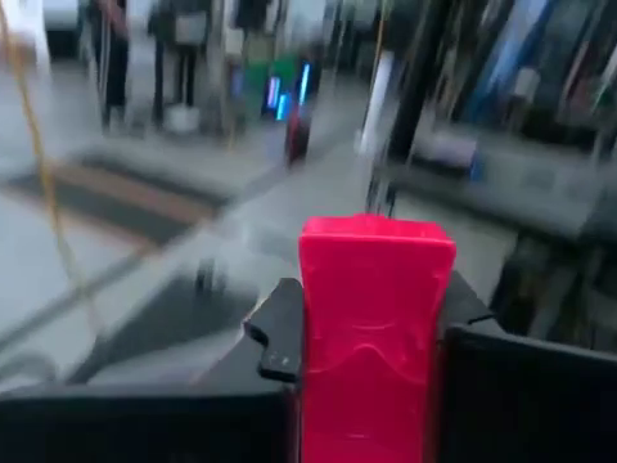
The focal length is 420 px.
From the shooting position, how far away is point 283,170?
3.465 m

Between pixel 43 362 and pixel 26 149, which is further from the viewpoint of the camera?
pixel 26 149

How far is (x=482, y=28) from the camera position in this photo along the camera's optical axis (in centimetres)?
73.4

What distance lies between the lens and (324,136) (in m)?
4.373

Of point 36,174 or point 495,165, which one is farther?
point 36,174

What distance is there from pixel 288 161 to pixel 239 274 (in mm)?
1781

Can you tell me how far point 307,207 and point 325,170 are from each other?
797mm

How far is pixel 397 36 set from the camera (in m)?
3.903

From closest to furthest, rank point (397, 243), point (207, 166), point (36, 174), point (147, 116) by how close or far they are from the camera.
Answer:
point (397, 243)
point (36, 174)
point (207, 166)
point (147, 116)

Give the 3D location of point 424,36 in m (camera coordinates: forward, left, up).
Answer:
(0.812, -0.219, 0.371)

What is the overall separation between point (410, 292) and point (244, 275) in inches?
80.90

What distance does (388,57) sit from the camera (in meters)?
3.968

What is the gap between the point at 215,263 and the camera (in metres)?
2.150

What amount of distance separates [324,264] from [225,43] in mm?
4169

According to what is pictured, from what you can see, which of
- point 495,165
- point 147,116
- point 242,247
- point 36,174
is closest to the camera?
point 495,165

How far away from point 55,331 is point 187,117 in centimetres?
263.2

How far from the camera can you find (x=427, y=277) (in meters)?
0.083

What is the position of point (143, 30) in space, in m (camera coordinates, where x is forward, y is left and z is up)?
(3.513, 1.441, 1.753)

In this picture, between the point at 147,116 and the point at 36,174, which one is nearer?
the point at 36,174

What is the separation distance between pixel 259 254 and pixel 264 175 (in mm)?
1175

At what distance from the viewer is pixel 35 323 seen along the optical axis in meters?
1.591

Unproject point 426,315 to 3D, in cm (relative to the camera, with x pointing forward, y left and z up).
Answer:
(8.4, -2.3, -1.7)

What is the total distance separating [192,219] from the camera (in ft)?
8.323
